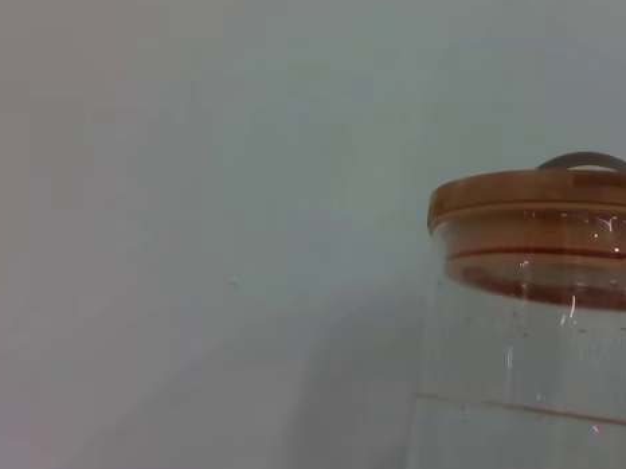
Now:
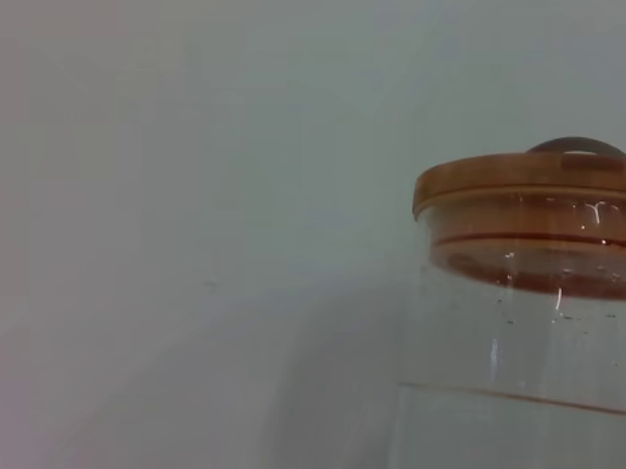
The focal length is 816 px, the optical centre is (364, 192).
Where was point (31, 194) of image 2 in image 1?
[53, 210]
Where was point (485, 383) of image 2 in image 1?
[501, 395]
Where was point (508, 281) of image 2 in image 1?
[522, 293]
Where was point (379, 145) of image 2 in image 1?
[392, 160]
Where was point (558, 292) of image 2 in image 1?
[571, 304]
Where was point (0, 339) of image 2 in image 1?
[24, 353]
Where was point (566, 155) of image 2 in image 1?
[578, 171]
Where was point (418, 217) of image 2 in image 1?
[433, 231]
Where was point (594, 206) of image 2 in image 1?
[607, 221]
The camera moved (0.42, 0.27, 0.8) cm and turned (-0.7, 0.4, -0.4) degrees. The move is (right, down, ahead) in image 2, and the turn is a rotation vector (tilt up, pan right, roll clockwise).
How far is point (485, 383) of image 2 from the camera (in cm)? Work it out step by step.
Same point in image 1: (501, 395)
Lens distortion: small
With the camera's turn undone = (501, 395) rotated by (0.7, -0.4, 0.4) degrees = (493, 385)
Shift in x = 493 - 485 = 8 px, too small to triangulate
Depth by eye ≈ 32.0 cm
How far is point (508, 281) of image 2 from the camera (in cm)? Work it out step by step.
Same point in image 1: (522, 293)
Lens distortion: small
With the camera's turn undone = (522, 293) rotated by (0.7, -0.4, 0.4) degrees = (515, 284)
Shift in x = 515 - 508 = 7 px, too small to triangulate
Depth by eye ≈ 33.1 cm
